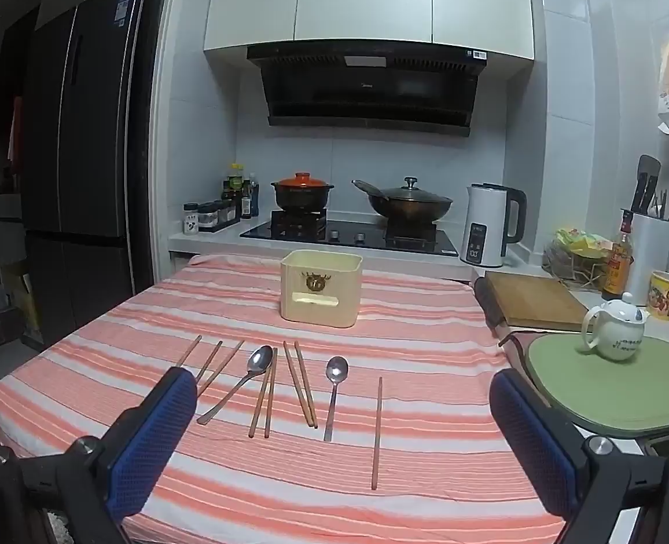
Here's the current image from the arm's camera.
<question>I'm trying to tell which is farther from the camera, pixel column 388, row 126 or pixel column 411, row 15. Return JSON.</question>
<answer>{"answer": "pixel column 388, row 126"}</answer>
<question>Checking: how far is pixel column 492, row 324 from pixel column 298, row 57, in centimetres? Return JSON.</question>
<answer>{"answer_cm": 112.2}</answer>
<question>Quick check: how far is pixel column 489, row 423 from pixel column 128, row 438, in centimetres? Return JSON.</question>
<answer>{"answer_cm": 49.1}</answer>
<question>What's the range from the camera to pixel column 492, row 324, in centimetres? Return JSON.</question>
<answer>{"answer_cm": 69.6}</answer>
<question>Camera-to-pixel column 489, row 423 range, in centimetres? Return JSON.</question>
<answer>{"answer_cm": 44.0}</answer>
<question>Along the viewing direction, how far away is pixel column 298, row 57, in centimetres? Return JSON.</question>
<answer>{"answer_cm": 115.3}</answer>
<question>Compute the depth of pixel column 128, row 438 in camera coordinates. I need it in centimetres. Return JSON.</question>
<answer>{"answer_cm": 7.1}</answer>
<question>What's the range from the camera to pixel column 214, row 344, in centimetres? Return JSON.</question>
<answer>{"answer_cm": 63.2}</answer>
